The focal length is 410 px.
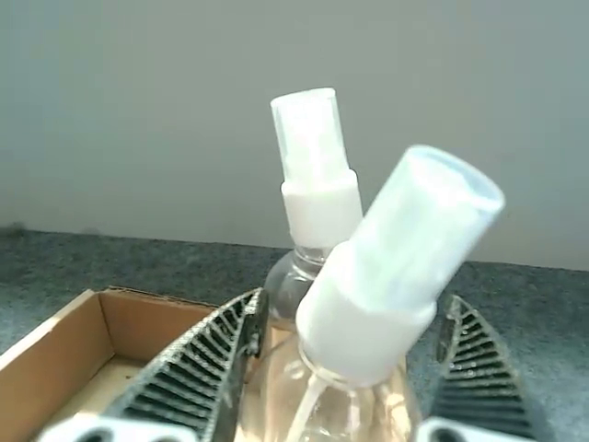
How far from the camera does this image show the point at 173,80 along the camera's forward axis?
28.1 centimetres

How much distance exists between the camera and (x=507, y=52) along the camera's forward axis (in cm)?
25.8

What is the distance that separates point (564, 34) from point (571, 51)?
0.038 feet

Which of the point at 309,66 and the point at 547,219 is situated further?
the point at 547,219

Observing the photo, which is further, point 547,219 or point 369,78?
point 547,219

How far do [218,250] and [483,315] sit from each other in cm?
19.4

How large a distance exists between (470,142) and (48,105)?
0.974ft

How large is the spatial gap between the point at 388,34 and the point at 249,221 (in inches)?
6.46

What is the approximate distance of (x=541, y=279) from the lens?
0.305m

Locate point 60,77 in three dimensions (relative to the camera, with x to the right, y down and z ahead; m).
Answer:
(-0.167, -0.098, 0.285)

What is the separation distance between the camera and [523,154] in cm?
28.7

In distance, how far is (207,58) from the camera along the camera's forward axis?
273 millimetres

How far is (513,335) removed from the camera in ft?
0.812

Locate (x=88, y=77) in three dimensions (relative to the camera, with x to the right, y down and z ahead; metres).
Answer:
(-0.147, -0.098, 0.284)

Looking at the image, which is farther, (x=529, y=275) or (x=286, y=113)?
(x=529, y=275)

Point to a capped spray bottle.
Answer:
[386,267]

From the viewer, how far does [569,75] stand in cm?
26.1

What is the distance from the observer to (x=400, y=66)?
267 millimetres
